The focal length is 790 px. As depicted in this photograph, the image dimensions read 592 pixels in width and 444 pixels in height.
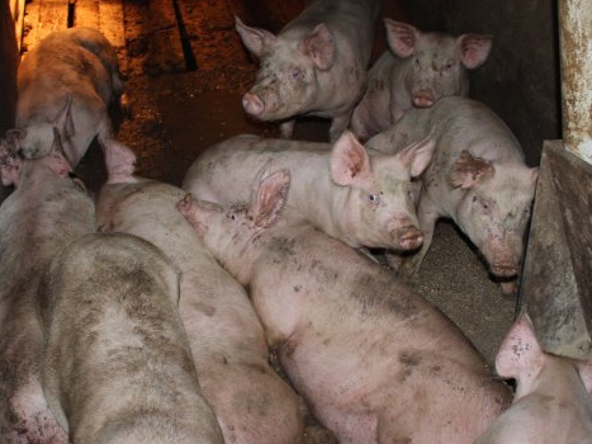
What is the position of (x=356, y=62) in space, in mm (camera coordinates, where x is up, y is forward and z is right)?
(1128, 5593, 432)

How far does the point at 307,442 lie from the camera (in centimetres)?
344

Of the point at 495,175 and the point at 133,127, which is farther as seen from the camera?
the point at 133,127

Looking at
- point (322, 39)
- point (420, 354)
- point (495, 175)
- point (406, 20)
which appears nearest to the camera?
point (420, 354)

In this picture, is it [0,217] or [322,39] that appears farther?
[322,39]

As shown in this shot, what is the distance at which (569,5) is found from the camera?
289 centimetres

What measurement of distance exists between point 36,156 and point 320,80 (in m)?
1.90

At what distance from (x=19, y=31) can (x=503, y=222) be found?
5137 mm

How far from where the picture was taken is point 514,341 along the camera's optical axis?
9.63 feet

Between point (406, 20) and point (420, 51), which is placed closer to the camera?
point (420, 51)

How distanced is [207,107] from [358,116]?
48.6 inches

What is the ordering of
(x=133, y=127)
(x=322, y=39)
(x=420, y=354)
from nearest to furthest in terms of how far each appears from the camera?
(x=420, y=354) → (x=322, y=39) → (x=133, y=127)

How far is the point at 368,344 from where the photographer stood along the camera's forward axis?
343cm

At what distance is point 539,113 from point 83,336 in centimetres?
352

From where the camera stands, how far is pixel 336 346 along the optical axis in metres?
3.49

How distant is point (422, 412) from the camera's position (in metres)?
3.14

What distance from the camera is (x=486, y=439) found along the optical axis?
271cm

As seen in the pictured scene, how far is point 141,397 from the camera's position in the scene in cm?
254

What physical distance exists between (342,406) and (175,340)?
0.90 meters

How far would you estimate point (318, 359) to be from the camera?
351cm

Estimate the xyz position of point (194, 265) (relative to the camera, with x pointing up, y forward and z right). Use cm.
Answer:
(-21, 384, -50)

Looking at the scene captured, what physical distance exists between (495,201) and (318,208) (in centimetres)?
97

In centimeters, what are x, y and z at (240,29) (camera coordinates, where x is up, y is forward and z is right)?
(126, 518, -37)
